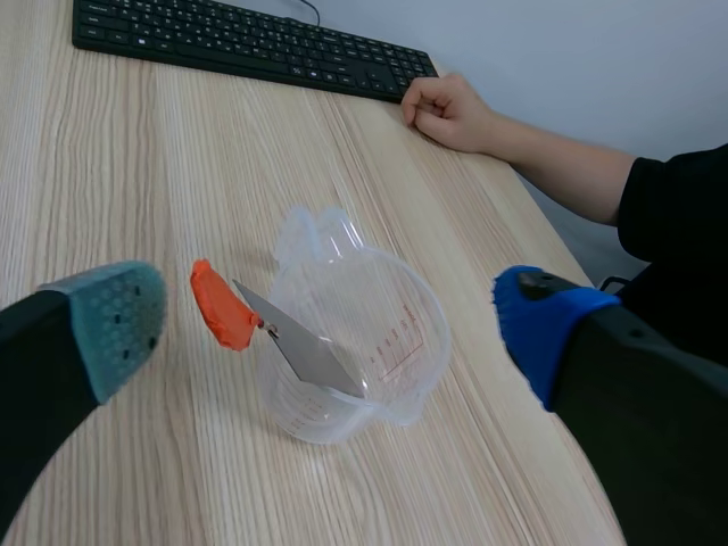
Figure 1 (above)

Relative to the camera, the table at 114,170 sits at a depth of 32.3 centimeters.
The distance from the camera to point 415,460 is 27.4 centimeters.
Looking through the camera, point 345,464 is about 25.6 centimeters away.
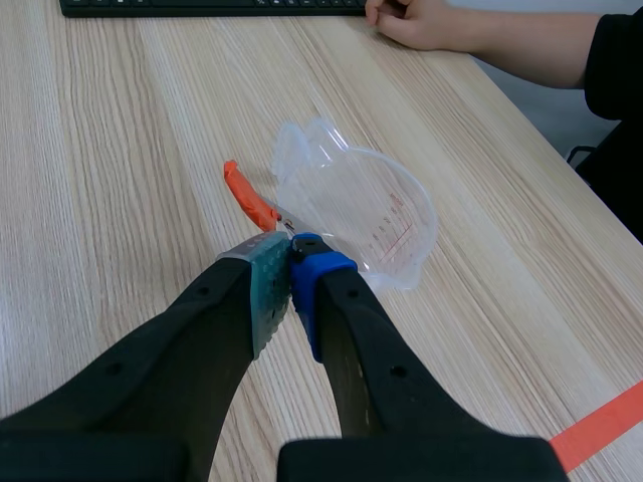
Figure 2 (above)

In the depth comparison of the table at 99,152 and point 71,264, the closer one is point 71,264.
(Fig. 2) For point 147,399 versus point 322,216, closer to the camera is point 147,399.
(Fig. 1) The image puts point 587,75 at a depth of 61.0 centimeters.
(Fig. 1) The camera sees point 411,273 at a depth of 24.5 centimeters.
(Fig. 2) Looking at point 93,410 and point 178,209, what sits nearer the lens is point 93,410.
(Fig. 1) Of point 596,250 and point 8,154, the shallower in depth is point 8,154.
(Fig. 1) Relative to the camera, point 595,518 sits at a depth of 29.5 centimeters.
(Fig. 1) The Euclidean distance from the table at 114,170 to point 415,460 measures 29.2 centimeters.
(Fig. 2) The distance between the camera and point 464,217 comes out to 35.6 centimeters.
